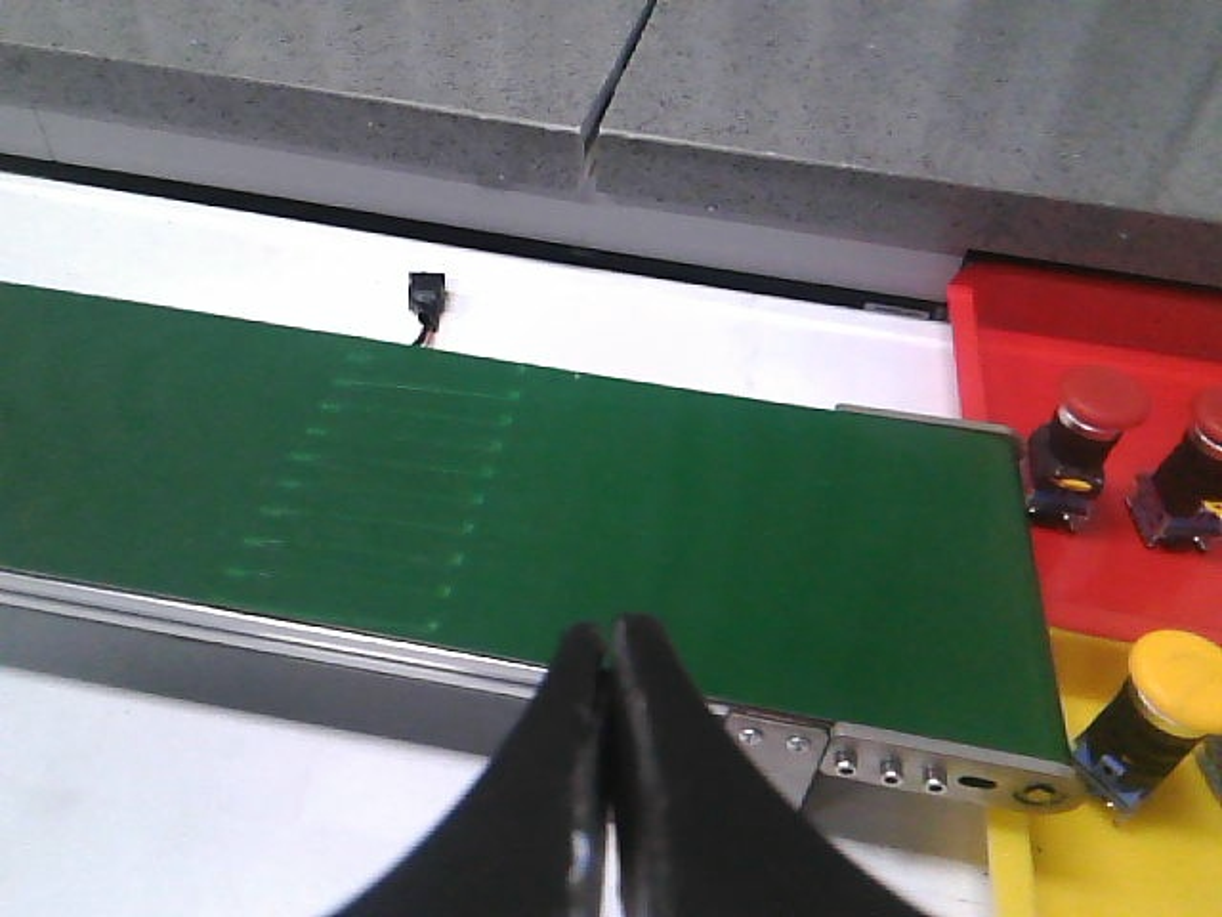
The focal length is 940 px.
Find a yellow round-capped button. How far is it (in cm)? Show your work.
Pixel: (1173, 663)
Edges: (1175, 631), (1175, 732)
Size in the image = 732 - 631 = 101 px
Physical size: about 3.4 cm
Depth = focal length * physical size / size in the image = 940 * 3.4 / 101 = 31.6 cm
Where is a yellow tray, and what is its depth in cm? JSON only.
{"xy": [1075, 864], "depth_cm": 34.3}
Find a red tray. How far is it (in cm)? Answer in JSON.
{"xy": [1028, 323], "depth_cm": 55.3}
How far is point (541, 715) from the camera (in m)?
0.088
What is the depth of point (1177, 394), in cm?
52.5
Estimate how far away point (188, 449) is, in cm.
37.5
